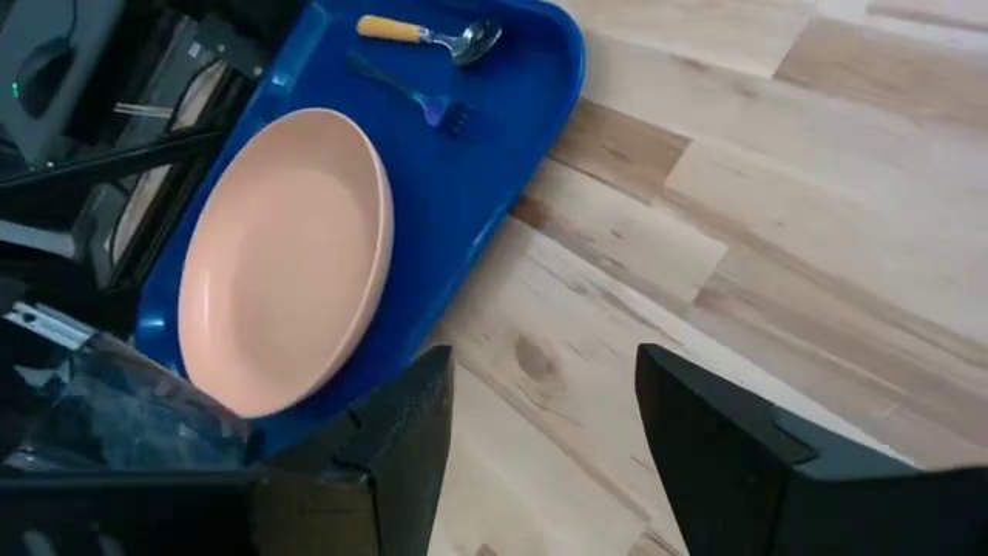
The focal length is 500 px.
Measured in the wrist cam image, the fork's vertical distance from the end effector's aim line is 4 cm up.
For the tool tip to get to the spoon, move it 4 cm left, 9 cm up and 32 cm forward.
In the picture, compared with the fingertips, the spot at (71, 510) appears lower.
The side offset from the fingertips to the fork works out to 5 cm left.
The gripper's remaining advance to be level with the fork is 30 cm.
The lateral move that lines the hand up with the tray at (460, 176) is 4 cm left.
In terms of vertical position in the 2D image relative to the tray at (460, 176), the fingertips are further down.
